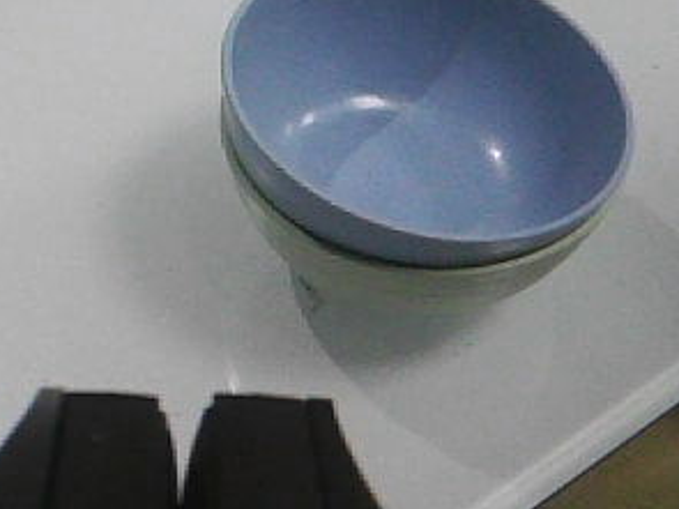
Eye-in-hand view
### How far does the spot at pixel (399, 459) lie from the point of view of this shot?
37 cm

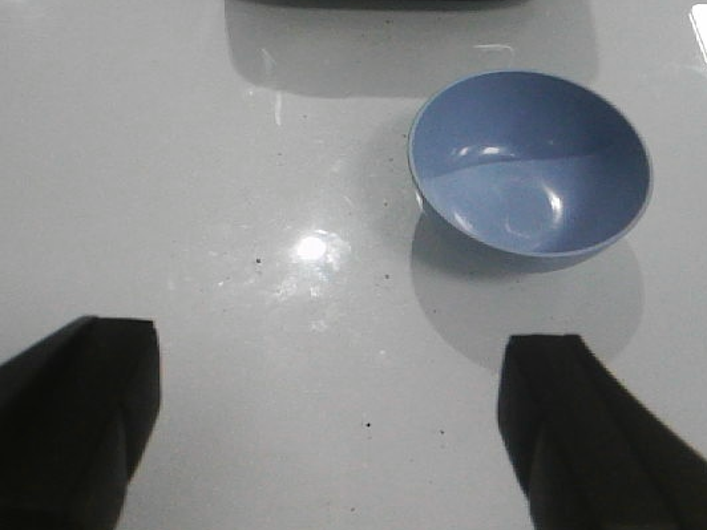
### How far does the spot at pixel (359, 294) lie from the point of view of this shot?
38 cm

